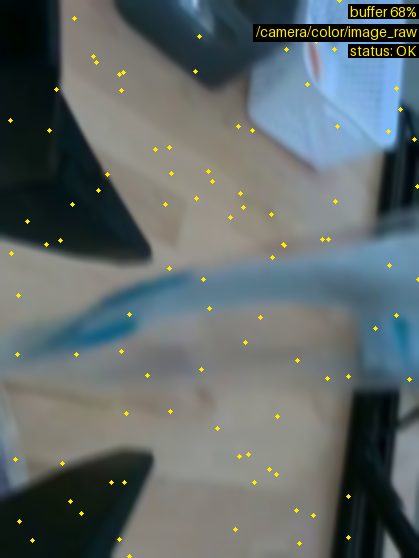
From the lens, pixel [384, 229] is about 541 millimetres away.
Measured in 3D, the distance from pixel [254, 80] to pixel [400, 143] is 283 millimetres.
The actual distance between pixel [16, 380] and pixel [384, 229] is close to 498 millimetres.
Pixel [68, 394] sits 258 millimetres from the camera.
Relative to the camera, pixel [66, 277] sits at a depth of 273 millimetres.
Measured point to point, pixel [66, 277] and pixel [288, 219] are 251 millimetres apart.
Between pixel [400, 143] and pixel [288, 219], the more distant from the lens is pixel [400, 143].
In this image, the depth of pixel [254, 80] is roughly 400 millimetres.
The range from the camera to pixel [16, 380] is 241 millimetres.
